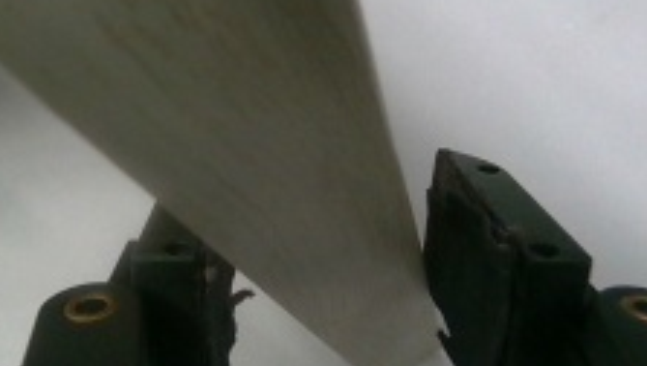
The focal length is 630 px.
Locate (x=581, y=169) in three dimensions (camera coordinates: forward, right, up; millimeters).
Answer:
(174, 68, 4)

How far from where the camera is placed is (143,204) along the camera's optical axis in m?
0.173

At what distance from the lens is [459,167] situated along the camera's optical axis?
0.095m

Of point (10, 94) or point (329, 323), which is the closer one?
point (329, 323)

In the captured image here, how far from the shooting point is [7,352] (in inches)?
5.98

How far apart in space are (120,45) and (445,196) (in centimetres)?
6.0

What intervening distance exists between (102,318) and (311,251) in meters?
0.027

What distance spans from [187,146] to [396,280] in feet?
0.156

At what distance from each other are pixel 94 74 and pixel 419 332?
0.089 metres

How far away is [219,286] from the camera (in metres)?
0.079

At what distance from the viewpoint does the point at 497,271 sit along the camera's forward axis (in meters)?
0.078

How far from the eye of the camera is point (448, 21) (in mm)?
204

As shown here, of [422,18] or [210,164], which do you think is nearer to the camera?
[210,164]

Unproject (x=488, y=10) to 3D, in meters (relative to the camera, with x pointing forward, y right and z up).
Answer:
(0.206, 0.052, 0.055)

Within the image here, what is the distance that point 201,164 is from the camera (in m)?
0.061

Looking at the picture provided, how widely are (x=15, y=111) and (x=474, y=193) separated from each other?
15.8cm

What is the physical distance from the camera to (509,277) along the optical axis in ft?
0.249

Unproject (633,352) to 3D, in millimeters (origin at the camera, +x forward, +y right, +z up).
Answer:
(65, 30, -17)

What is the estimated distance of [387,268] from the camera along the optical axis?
9.3 centimetres

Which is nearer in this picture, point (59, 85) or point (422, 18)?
point (59, 85)

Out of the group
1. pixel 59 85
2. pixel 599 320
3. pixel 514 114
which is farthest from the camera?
pixel 514 114

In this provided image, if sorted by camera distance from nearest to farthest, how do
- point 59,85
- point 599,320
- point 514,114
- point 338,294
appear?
point 59,85 < point 599,320 < point 338,294 < point 514,114

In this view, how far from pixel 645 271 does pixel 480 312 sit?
0.096 meters
